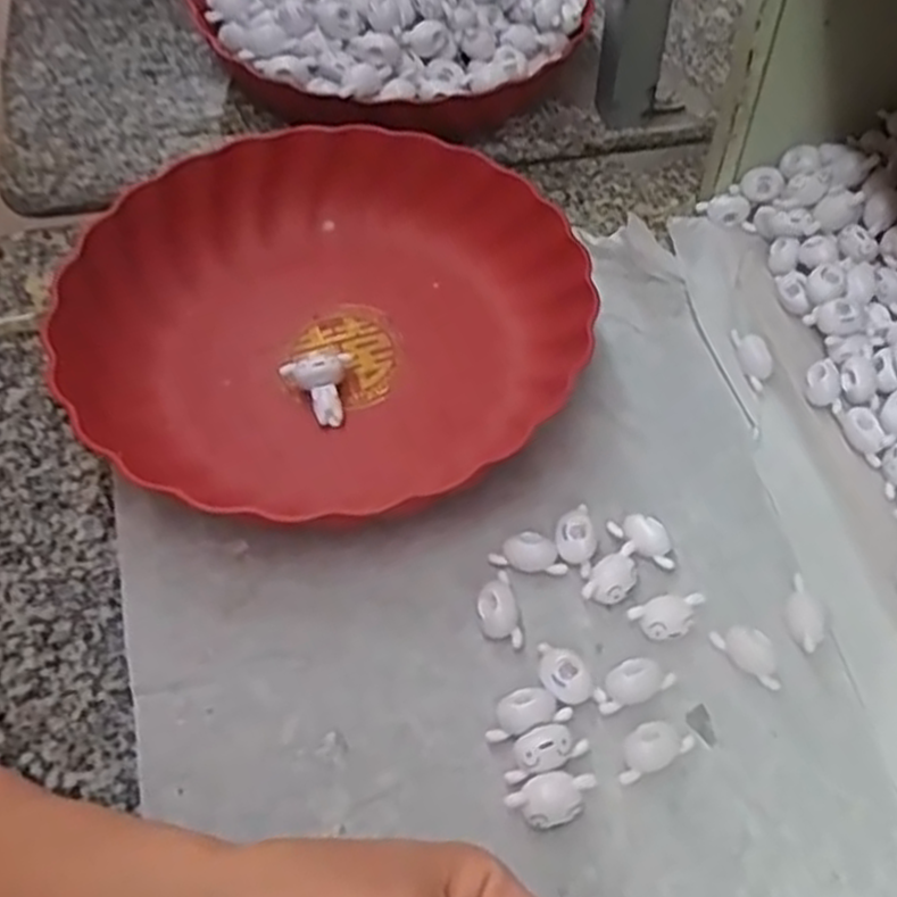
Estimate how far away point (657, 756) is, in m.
0.341
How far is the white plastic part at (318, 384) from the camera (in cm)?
43.3
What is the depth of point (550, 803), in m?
0.326
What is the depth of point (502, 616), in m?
0.367
